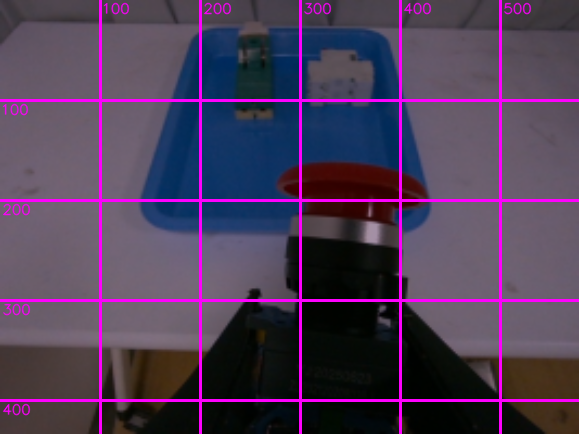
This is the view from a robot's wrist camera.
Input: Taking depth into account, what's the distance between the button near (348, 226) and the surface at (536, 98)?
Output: roughly 20.2 inches
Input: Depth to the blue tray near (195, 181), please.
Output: roughly 14.6 inches
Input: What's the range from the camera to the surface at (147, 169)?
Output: roughly 15.1 inches
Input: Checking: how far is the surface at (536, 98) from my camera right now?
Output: roughly 18.1 inches
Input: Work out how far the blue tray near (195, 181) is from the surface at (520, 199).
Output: roughly 13.1 inches
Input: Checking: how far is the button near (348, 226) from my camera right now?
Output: roughly 3.1 inches
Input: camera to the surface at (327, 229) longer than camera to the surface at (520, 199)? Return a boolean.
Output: false
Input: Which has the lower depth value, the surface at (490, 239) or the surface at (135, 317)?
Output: the surface at (135, 317)
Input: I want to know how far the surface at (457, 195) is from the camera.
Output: roughly 14.4 inches
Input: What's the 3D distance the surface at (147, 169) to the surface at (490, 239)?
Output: roughly 13.8 inches
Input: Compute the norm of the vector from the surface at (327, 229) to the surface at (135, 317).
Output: roughly 10.2 inches
